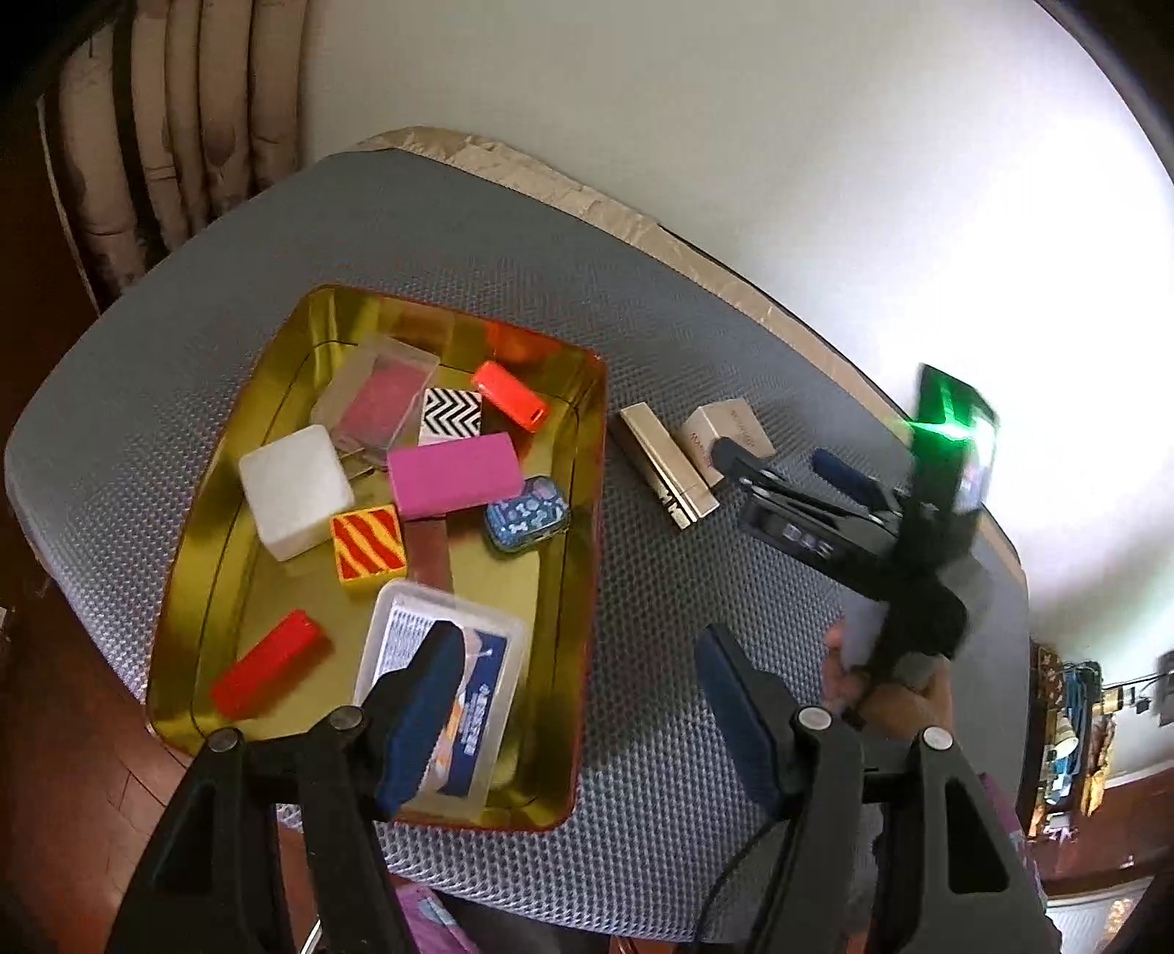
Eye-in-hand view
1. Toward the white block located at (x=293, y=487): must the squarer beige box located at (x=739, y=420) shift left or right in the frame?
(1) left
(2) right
1
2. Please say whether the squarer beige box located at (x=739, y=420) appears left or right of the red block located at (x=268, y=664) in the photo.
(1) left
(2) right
2
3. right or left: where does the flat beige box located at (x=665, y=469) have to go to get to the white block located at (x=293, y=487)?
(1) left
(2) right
1
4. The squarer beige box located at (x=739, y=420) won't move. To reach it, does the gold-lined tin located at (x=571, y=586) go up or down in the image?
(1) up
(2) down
1
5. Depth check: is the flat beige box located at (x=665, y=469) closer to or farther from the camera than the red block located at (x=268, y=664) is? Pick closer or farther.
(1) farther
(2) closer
1
